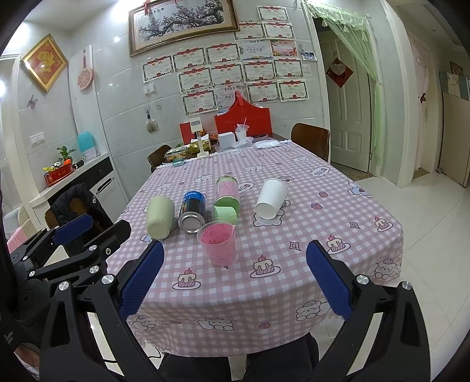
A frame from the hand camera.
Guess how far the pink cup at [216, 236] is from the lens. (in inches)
Approx. 14 in
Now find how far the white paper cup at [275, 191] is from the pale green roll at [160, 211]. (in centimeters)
Approx. 28 cm
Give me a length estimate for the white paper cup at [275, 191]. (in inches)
Approx. 4 in
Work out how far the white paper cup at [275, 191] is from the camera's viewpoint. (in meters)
Approx. 0.42 m
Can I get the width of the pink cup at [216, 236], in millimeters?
Approx. 57 mm
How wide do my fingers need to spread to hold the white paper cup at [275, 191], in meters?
Approx. 0.06 m
